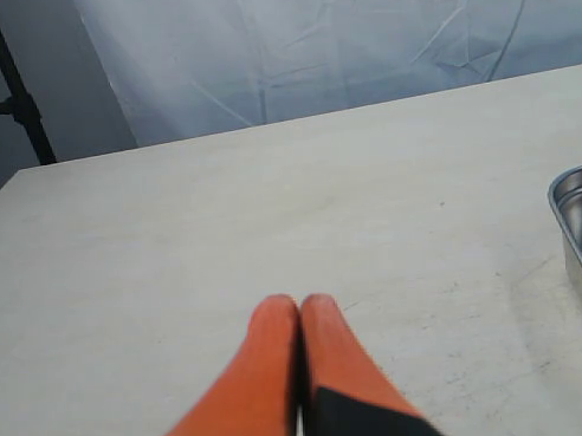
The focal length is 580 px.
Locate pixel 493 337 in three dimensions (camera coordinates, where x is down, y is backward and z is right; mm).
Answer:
(73, -364, 125)

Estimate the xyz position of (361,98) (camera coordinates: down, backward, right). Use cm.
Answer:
(-15.8, -76.3, 9.3)

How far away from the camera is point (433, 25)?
70.1cm

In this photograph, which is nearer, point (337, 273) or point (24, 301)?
point (337, 273)

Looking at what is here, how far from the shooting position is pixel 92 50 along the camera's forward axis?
74.7 centimetres

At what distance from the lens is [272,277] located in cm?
45.8

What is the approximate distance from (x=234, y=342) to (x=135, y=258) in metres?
0.160

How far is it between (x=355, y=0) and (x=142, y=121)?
1.090 ft

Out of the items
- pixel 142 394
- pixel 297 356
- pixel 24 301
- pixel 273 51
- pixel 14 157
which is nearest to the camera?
pixel 297 356

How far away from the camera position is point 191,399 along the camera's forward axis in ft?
1.227

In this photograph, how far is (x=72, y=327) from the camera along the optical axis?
18.08 inches

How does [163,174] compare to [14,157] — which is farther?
[14,157]

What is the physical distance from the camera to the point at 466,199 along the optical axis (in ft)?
1.614

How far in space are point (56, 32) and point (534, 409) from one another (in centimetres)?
68.7

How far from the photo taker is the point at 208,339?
41.5 centimetres

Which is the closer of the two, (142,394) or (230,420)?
(230,420)

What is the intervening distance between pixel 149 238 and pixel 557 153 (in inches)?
14.92

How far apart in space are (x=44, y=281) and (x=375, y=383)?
19.58 inches

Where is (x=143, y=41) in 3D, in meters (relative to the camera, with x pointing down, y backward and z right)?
(-0.226, -0.737, -0.188)

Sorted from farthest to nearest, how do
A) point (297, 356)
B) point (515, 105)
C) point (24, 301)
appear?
1. point (515, 105)
2. point (24, 301)
3. point (297, 356)

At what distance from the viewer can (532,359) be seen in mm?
345

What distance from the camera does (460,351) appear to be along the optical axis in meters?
0.361

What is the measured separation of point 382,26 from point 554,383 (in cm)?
49.9
